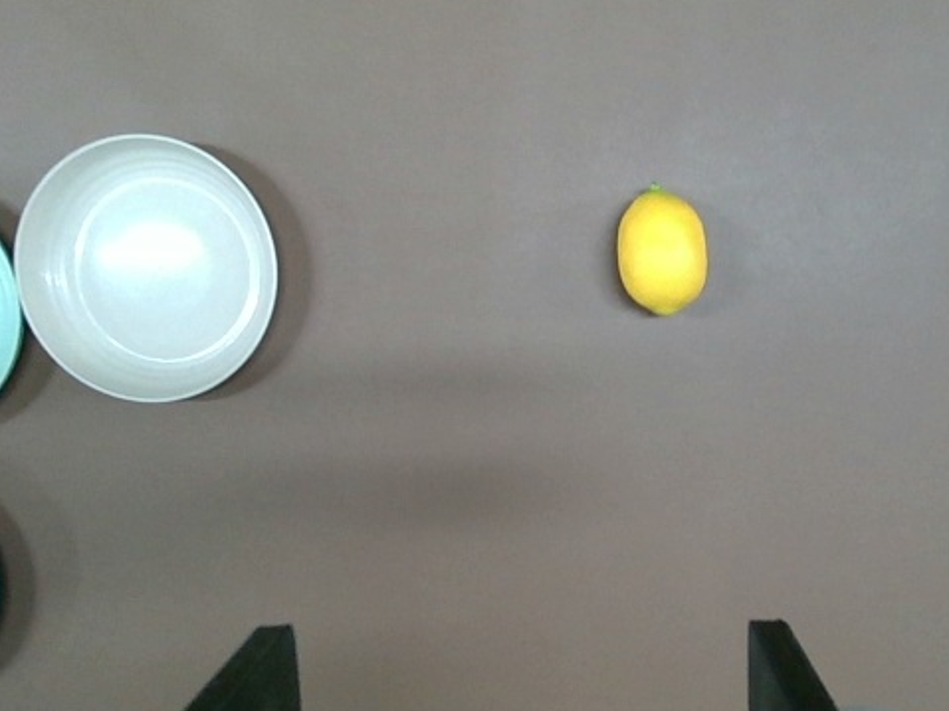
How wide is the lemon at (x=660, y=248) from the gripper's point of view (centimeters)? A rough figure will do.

6 centimeters

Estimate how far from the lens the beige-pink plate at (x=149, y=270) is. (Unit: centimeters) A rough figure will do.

57 centimeters

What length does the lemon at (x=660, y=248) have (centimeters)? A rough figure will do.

9 centimeters

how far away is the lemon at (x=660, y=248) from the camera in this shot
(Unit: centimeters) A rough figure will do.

51 centimeters

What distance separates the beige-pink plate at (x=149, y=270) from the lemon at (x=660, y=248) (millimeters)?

383 millimeters

